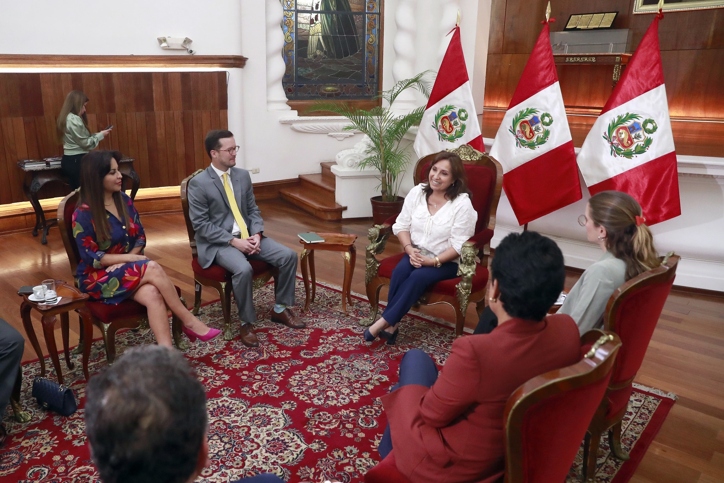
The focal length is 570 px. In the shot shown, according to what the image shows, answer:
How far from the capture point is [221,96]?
6836 millimetres

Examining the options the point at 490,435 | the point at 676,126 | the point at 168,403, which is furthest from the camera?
the point at 676,126

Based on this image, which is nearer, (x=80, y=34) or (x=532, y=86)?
(x=532, y=86)

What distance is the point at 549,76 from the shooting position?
175 inches

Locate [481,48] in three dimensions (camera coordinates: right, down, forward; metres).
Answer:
(1.34, -2.16, 6.35)

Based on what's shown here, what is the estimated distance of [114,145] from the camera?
634 centimetres

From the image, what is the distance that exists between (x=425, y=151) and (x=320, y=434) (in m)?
3.23

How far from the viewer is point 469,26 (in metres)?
6.27

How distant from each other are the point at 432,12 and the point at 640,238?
517 cm

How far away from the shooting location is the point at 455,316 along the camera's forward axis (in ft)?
13.5

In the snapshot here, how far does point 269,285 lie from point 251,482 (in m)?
3.31

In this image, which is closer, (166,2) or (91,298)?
(91,298)

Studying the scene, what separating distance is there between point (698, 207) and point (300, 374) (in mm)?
3405

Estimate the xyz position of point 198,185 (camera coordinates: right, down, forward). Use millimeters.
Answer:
(-1064, -365, 3682)

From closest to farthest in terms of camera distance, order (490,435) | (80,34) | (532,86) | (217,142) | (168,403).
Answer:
1. (168,403)
2. (490,435)
3. (217,142)
4. (532,86)
5. (80,34)

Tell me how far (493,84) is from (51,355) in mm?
7665

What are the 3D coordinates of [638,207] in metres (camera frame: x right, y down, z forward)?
(1.14, -0.14, 2.34)

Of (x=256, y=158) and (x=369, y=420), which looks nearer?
(x=369, y=420)

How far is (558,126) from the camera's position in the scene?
448 cm

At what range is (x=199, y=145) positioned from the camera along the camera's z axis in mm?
6898

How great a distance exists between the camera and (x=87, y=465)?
2.45m

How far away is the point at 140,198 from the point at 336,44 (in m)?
3.32

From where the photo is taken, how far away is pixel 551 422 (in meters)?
1.44
